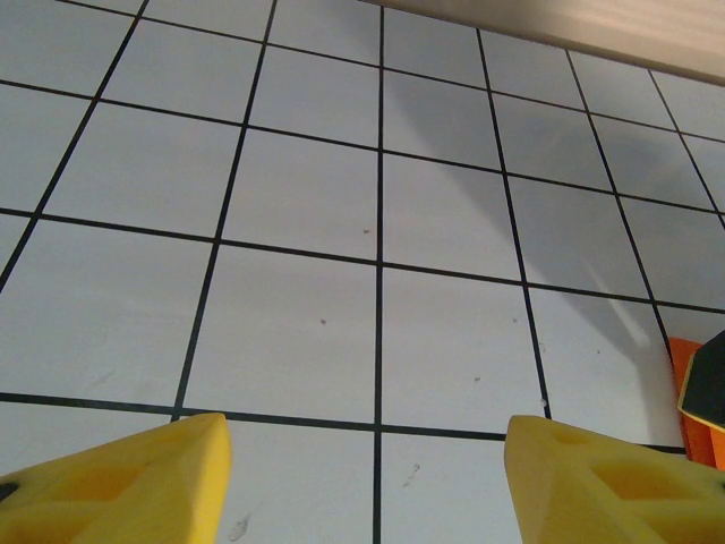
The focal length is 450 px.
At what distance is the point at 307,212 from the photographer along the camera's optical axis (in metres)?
0.291

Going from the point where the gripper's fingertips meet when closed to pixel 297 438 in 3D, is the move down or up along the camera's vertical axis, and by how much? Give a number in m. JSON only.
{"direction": "down", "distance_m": 0.046}

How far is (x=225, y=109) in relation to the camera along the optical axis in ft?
1.057

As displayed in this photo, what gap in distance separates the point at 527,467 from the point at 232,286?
20.1cm

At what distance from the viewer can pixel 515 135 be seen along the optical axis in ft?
1.235

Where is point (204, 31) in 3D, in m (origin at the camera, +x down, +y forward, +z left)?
(-0.199, 0.362, 0.127)

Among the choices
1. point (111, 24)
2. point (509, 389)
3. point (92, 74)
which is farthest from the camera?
point (111, 24)

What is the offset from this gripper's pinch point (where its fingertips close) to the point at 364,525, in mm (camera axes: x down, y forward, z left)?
(82, 113, 0)

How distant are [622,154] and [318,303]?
1.037 feet

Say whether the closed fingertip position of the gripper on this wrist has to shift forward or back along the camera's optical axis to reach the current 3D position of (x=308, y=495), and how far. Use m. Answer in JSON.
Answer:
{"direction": "forward", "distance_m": 0.114}

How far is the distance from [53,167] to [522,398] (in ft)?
1.017

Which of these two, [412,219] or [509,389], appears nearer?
[509,389]

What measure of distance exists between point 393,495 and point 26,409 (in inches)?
6.87

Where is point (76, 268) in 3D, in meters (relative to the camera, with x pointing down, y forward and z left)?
(-0.004, 0.240, 0.153)

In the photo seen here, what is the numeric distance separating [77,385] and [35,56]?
0.246m

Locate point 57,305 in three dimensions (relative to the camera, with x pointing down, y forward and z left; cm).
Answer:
(1.6, 22.8, 15.6)

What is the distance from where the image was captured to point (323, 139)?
0.327 m

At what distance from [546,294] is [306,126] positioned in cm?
20.7

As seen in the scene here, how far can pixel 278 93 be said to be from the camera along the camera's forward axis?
34.2 cm

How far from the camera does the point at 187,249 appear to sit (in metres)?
0.259

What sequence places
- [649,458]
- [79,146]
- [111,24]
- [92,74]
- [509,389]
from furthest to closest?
[111,24], [92,74], [79,146], [509,389], [649,458]

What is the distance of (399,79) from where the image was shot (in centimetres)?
38.1

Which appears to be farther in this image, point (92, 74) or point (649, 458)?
point (92, 74)

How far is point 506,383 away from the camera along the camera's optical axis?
258 mm

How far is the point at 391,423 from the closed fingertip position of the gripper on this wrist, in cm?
14.7

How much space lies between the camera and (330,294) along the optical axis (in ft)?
0.867

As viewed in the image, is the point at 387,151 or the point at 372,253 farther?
the point at 387,151
